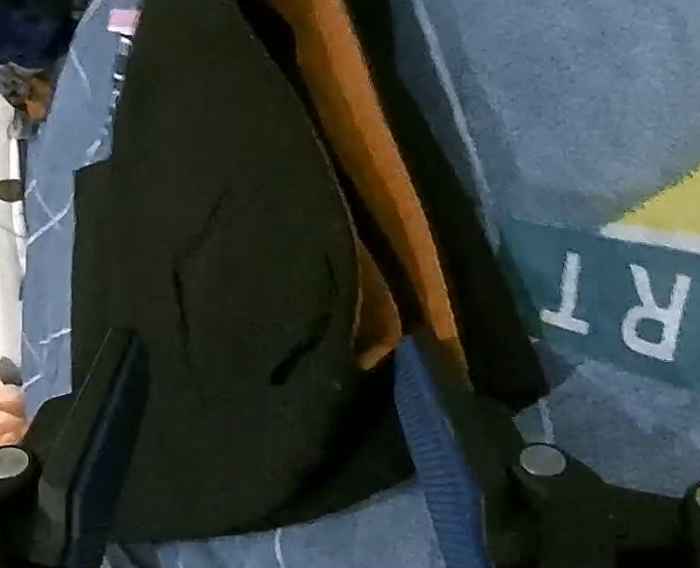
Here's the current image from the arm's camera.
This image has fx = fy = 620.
Q1. Where along the depth axis is the point at (x=503, y=14), counting from the camera?
A1. 148mm.

Q2. Where along the depth axis is the point at (x=37, y=483), counting from the camera?
A2. 77mm.

Q3. Where along the depth axis is the point at (x=376, y=10), counting from the camera?
A3. 182mm.

